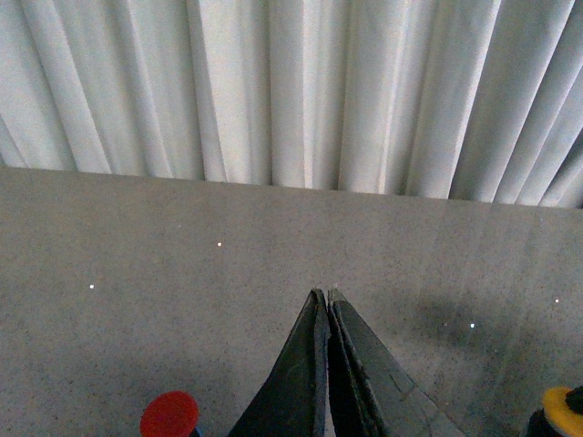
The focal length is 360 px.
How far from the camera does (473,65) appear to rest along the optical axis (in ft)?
1.708

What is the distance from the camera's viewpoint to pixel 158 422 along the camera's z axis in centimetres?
22.0

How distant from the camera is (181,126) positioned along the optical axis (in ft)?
2.209

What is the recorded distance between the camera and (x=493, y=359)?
367mm

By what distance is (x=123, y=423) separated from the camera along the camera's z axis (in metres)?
0.304

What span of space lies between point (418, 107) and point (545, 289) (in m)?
0.335

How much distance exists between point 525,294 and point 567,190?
1.007 feet

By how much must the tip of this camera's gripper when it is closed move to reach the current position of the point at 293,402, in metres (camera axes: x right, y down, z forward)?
(-0.008, 0.009, -0.040)

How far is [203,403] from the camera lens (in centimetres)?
32.0

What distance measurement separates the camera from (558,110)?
0.534 metres

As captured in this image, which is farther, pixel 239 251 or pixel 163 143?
pixel 163 143

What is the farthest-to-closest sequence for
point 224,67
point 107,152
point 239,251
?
1. point 107,152
2. point 224,67
3. point 239,251

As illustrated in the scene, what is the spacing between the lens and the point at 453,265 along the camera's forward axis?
50.3 cm

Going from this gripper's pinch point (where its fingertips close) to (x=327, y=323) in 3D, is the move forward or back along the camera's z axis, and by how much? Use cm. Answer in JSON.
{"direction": "back", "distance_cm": 1.8}

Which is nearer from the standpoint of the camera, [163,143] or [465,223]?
[465,223]

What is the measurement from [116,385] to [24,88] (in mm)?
597

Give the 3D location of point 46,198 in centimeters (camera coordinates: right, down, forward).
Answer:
(-44.4, -4.7, 65.3)

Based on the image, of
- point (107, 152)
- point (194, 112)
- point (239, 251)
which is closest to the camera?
point (239, 251)

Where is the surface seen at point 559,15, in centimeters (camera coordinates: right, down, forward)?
(34.2, -26.5, 46.0)

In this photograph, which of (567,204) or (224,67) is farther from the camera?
(567,204)

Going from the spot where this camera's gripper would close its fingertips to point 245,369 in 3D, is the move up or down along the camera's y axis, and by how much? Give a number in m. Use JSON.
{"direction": "down", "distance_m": 0.120}

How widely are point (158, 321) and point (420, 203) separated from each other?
1.586 ft

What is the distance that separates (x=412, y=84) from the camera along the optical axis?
0.587 m

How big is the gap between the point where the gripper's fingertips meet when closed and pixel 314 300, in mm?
11

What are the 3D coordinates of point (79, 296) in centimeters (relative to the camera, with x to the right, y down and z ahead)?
(-25.6, 8.8, 43.7)

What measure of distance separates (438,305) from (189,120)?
0.514 m

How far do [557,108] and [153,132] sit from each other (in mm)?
660
